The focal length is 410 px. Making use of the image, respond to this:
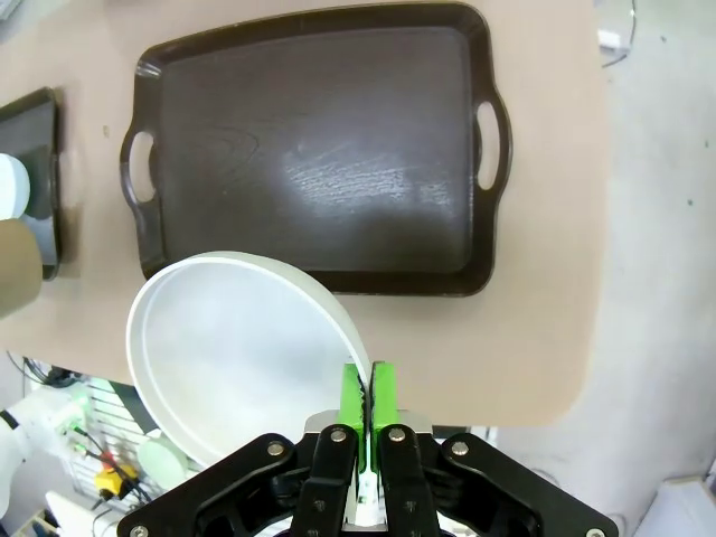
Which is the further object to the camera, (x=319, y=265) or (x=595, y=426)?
(x=595, y=426)

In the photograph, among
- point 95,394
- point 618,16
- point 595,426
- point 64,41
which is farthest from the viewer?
point 595,426

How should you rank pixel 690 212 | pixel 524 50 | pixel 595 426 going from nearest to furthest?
pixel 524 50 → pixel 690 212 → pixel 595 426

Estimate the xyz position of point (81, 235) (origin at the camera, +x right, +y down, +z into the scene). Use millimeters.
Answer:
(-392, -60, 476)

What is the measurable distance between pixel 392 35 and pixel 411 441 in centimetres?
38.5

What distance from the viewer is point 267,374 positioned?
0.574 feet

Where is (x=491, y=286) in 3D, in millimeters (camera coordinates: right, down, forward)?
(134, 9, 402)

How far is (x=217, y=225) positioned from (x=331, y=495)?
1.290 feet

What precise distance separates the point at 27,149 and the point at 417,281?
0.62 m

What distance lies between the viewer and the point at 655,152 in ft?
3.65

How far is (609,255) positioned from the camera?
4.033 ft

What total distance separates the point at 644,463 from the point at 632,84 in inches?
61.57

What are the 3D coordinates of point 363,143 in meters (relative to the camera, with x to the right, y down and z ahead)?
(0.003, -0.132, 0.386)

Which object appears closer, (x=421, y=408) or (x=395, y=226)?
(x=395, y=226)

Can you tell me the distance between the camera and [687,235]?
114.7cm

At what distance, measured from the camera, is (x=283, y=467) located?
0.10 m

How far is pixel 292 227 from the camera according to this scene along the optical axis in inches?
16.39

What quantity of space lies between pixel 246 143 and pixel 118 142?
7.59 inches

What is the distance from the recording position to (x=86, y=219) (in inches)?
18.44

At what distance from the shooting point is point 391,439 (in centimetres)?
10.3

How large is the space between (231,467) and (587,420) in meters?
1.66

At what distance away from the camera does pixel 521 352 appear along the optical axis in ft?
1.35

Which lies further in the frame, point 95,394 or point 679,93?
point 679,93
